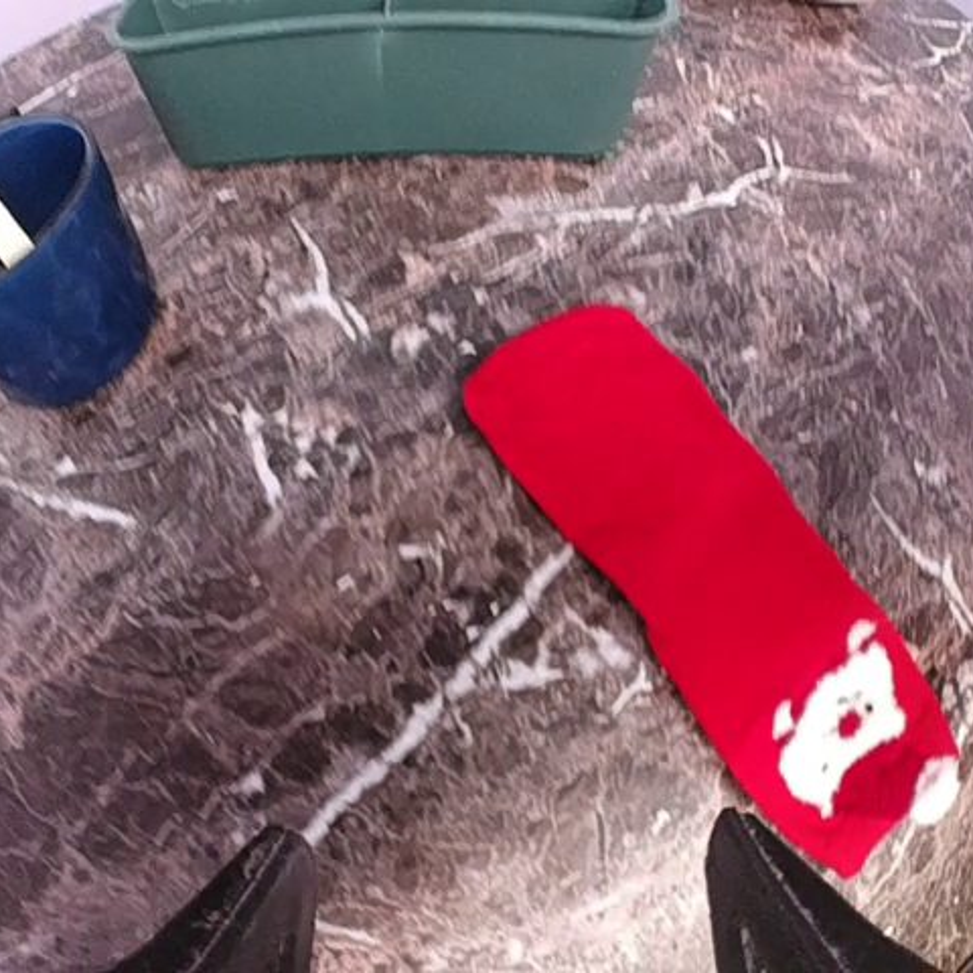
Using the camera's axis convention (x right, y down, z forward), give the vector in inches that goes from the gripper's fingertips to the red sock.
=> 3.8, 0.4, 4.9
How would the fingertips need to move, in inches along the camera axes x right, y down, z forward, to reach the dark blue cup? Give x, y, z.
=> -5.9, -4.2, 4.3
